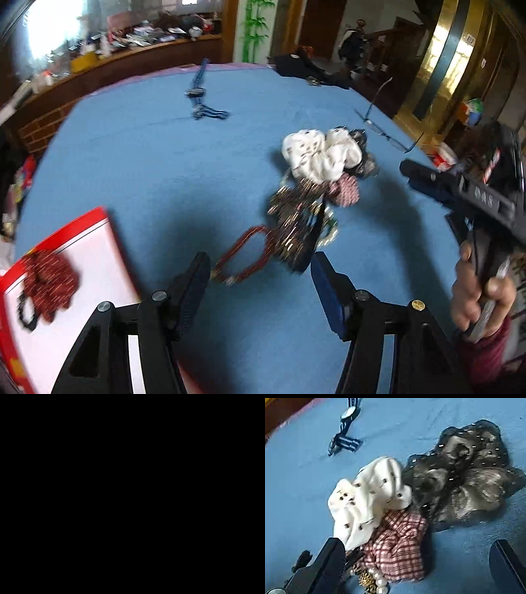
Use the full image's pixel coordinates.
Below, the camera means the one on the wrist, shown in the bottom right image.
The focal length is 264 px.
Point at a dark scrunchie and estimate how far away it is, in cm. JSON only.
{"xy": [464, 473], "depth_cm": 19.9}
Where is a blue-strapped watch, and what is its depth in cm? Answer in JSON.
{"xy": [347, 418], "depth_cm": 48.1}
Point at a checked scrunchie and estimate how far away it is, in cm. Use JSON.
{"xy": [400, 546], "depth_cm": 18.9}
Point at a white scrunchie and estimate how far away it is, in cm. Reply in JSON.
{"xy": [366, 503], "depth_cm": 17.6}
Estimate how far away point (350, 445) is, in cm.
40.7
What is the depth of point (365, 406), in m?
0.50
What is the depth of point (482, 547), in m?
0.20
